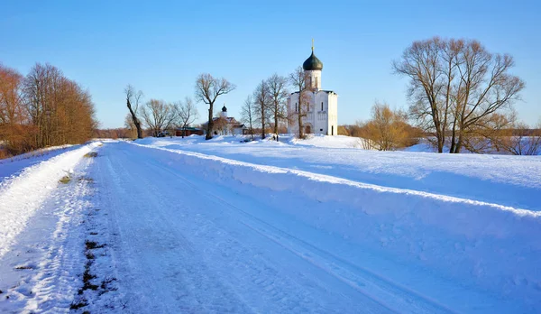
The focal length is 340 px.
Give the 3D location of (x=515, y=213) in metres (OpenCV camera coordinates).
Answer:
(3.34, 0.77, 4.58)

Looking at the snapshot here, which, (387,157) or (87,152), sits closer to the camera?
(387,157)

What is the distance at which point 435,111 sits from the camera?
31.0 meters

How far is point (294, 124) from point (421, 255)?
51824 millimetres

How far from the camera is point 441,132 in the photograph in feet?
102

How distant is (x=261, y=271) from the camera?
461 centimetres

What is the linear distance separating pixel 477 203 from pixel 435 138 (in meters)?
30.5

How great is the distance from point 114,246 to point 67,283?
4.47 ft

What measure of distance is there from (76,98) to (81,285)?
191 ft

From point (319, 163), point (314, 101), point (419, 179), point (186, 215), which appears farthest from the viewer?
point (314, 101)

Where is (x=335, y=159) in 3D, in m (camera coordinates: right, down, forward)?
(3.00, 0.10, 15.41)

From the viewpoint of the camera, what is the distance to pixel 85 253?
527 centimetres

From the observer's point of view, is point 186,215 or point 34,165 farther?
point 34,165

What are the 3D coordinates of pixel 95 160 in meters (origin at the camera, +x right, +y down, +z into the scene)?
(-12.13, 0.22, 23.25)

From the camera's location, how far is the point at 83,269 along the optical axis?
4.65 meters

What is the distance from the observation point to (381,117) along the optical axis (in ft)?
129

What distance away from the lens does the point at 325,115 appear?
212 feet

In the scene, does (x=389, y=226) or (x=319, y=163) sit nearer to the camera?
(x=389, y=226)

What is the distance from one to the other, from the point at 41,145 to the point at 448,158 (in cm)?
4690

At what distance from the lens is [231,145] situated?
35406 millimetres

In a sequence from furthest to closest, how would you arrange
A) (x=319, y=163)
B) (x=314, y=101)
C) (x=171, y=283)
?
(x=314, y=101) > (x=319, y=163) > (x=171, y=283)

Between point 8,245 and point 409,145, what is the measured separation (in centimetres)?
4140

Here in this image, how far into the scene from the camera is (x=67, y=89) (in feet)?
168
